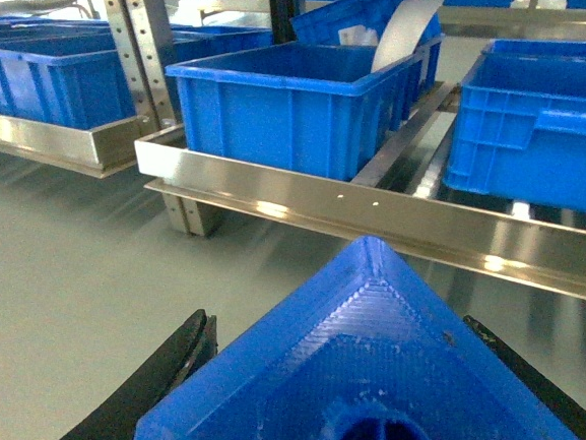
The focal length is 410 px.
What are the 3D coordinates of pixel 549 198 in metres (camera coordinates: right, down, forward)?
(0.386, -0.032, 0.602)

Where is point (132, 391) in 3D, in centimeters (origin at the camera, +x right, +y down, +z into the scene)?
(-2.8, 3.0, 7.1)

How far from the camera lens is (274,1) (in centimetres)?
129.1

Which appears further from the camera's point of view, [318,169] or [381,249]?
[318,169]

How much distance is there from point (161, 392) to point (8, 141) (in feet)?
4.099

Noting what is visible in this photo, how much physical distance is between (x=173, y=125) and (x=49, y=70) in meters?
0.275

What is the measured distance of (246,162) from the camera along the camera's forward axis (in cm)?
74.2

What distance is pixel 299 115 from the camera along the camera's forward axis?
25.27 inches

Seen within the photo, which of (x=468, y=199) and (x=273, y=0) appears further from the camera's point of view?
(x=273, y=0)

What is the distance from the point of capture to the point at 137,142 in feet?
2.710

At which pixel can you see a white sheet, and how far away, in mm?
[400, 30], 924 mm

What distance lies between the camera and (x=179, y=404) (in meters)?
0.062

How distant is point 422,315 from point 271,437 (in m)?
0.029

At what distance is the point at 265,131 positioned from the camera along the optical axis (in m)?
0.688

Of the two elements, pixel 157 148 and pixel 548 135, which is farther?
pixel 157 148

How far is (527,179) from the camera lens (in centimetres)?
60.3

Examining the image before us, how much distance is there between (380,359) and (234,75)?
2.125 ft

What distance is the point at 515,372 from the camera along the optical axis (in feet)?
0.230
